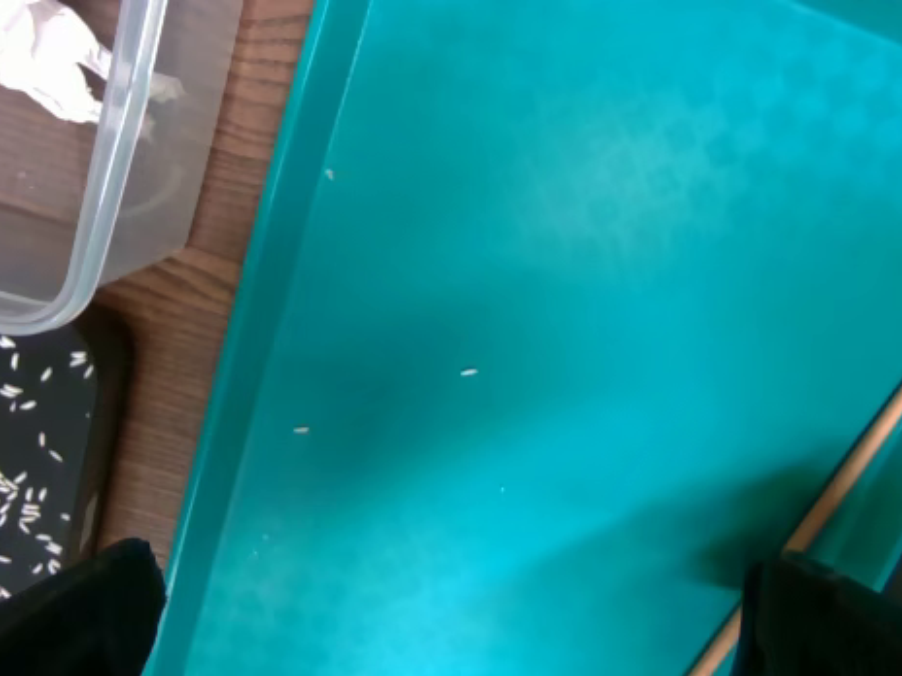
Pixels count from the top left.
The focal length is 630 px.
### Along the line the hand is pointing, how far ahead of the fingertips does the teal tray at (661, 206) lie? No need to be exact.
18 centimetres ahead.

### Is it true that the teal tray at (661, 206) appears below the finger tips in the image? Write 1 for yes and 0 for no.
0.

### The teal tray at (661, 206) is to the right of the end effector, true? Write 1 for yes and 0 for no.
1

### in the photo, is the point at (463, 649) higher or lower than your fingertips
In the photo, the point at (463, 649) appears lower than the fingertips.

